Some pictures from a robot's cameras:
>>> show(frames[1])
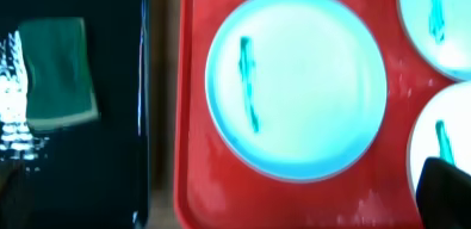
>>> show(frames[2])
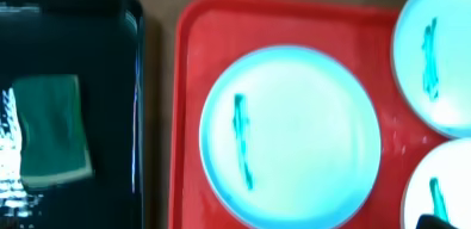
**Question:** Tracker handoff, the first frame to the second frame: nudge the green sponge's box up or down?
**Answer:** Down.

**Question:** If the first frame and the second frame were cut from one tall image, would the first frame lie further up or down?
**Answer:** Down.

